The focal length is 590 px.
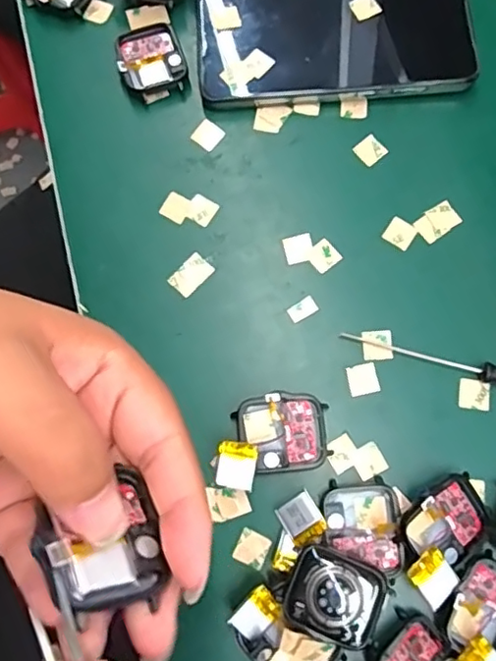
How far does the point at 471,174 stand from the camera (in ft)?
1.096

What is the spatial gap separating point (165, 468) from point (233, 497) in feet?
0.377

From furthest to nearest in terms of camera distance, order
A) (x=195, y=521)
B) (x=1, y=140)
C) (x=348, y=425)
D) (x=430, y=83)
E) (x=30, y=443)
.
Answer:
(x=1, y=140), (x=430, y=83), (x=348, y=425), (x=195, y=521), (x=30, y=443)

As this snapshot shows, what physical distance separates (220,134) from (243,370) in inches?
5.59

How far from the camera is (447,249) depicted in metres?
0.324

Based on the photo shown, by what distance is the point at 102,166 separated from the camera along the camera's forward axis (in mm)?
343

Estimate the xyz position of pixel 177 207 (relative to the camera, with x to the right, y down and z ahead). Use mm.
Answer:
(-40, -70, 336)

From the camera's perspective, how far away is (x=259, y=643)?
0.273m

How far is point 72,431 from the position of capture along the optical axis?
167mm

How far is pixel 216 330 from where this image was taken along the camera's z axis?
1.060ft

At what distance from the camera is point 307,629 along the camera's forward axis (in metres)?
0.267

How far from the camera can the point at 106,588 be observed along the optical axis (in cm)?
17.4

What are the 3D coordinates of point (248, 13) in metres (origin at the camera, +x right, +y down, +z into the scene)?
(0.000, -0.193, 0.351)

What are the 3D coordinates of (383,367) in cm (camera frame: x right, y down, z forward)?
(7.2, 2.0, 31.1)

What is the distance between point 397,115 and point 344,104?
0.032 meters

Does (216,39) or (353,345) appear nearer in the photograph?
(353,345)

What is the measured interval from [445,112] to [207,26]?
0.500 feet

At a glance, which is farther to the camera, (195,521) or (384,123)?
(384,123)

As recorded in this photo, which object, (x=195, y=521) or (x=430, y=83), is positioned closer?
(x=195, y=521)

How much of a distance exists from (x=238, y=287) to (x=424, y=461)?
0.134 m

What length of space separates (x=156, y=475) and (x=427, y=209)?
0.727 ft

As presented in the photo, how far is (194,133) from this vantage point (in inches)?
13.61

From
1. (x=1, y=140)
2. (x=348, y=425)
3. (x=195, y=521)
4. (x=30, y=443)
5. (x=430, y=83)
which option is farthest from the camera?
(x=1, y=140)
